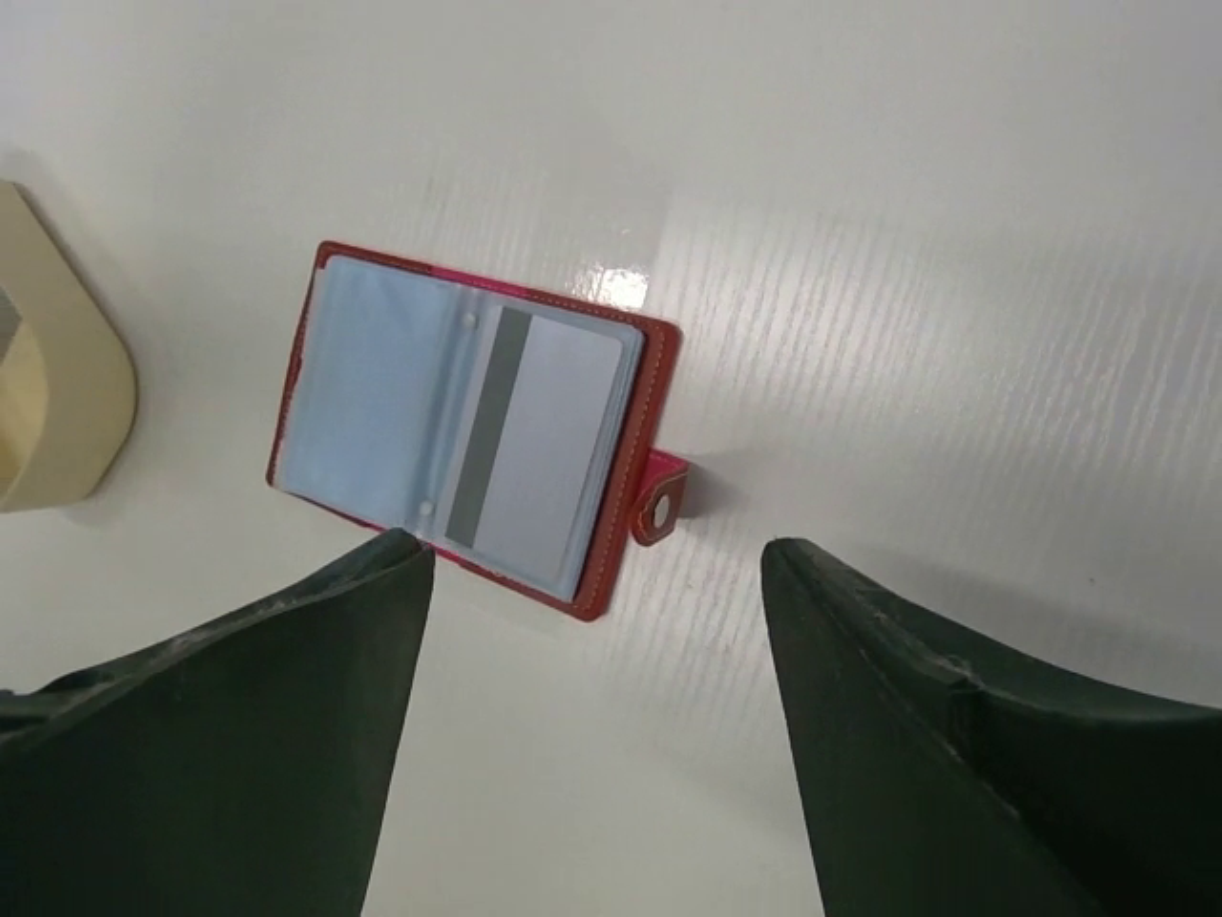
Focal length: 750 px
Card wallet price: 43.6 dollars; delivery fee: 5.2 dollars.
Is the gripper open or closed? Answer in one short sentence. The gripper is open.
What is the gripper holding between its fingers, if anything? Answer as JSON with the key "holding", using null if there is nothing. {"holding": null}
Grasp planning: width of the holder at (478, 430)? Looks like 0.101 meters.
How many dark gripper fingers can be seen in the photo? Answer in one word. Two
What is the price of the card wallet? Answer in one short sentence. The card wallet costs 43.6 dollars.
